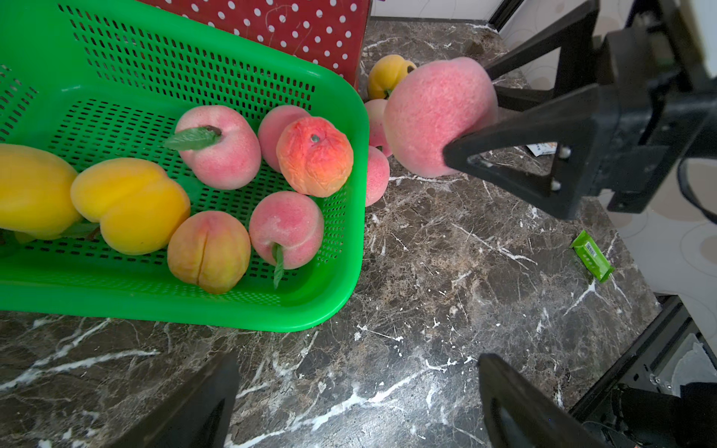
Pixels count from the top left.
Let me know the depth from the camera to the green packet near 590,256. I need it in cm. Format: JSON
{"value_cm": 45.8}
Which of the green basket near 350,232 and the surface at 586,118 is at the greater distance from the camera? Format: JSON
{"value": "green basket near 350,232"}
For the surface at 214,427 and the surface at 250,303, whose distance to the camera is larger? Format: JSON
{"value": "surface at 250,303"}
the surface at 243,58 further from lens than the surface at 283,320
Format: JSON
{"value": true}
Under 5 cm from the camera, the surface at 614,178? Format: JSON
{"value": false}
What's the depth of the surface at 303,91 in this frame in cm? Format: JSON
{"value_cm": 29.9}
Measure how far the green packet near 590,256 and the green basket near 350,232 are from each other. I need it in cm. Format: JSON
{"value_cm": 49.0}
